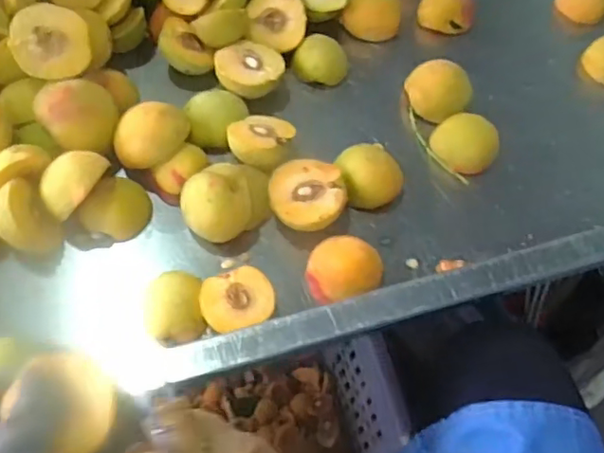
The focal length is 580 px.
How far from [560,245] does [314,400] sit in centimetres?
41.8

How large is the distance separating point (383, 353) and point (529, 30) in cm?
40.5

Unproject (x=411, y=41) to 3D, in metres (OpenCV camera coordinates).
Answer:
(0.123, -0.208, 0.651)

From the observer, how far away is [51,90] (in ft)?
1.57

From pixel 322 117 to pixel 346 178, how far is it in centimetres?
10.4

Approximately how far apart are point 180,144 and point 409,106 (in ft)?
0.77

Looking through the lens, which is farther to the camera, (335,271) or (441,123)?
(441,123)

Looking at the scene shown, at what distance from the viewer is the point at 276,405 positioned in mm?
762

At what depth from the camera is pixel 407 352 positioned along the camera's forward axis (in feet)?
2.26

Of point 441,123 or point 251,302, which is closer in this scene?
point 251,302

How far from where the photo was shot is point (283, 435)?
27.85 inches

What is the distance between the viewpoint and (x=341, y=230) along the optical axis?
51.1 centimetres

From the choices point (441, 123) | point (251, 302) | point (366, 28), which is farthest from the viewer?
point (366, 28)

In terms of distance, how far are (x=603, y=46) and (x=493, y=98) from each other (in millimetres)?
154

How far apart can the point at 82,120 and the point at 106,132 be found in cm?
2.2

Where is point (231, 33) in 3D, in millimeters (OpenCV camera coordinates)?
(-70, -192, 571)

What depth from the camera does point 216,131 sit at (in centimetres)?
51.5

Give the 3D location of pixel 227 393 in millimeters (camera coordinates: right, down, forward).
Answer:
(-100, 222, 763)

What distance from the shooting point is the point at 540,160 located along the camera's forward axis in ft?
1.84

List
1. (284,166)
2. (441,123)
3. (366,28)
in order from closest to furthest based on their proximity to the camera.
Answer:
(284,166) → (441,123) → (366,28)

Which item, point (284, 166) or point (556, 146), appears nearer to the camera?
point (284, 166)

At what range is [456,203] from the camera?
0.53 meters

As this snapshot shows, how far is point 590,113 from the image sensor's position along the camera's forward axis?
1.996ft
